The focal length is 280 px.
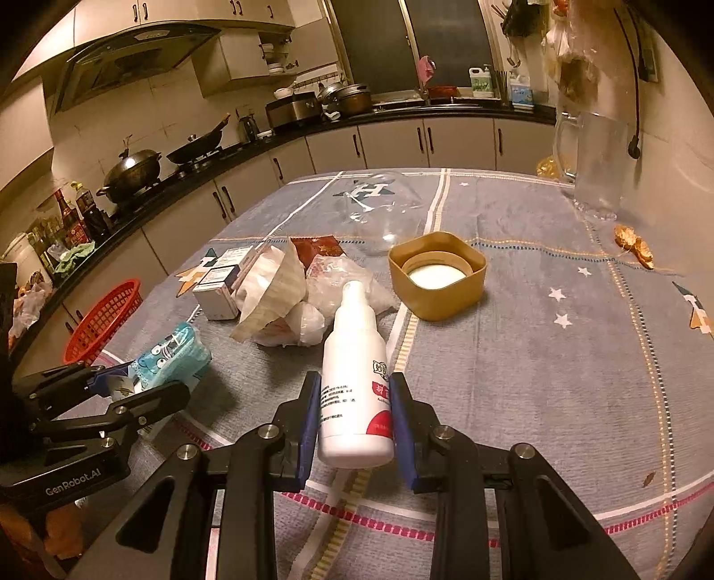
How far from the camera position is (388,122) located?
121.7cm

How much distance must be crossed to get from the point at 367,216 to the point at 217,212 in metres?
0.96

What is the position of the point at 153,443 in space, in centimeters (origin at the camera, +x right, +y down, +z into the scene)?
(-15.0, 10.2, 14.8)

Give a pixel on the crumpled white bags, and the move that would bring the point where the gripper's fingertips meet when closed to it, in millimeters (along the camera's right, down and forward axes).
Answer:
(286, 304), offset (-41, -39, 33)

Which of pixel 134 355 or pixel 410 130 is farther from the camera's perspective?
pixel 410 130

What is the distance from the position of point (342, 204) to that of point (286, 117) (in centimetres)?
146.9

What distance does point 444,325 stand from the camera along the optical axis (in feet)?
0.61

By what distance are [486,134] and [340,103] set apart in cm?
104.3

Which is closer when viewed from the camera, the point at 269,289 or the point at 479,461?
the point at 479,461

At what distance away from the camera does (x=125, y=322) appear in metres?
0.28

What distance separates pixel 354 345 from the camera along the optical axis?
0.12 meters

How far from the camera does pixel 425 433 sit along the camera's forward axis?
0.08m

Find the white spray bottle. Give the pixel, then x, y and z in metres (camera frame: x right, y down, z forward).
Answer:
[355,379], at (0.001, 0.028, 0.106)

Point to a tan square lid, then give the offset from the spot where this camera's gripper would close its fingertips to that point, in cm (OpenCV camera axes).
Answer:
(435, 279), offset (6.8, -6.0, 8.9)

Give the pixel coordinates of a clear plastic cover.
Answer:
(384, 210)

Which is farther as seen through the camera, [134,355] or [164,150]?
[164,150]

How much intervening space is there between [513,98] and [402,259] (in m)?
1.80

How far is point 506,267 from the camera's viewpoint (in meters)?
0.22

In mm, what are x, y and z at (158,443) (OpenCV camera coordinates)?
(-144, 101, 148)

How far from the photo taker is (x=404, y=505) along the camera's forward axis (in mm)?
106

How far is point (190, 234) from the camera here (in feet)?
3.04
